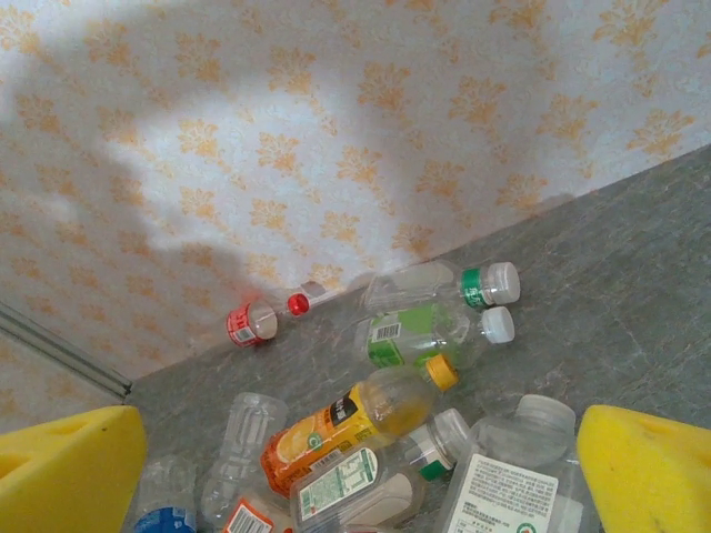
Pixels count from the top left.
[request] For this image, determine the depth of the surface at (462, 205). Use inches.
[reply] 20.5 in from the camera.
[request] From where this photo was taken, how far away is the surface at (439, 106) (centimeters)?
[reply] 44.4 cm, roughly.
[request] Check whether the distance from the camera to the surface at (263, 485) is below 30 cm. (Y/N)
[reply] N.
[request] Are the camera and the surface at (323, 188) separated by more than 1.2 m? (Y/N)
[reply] N.
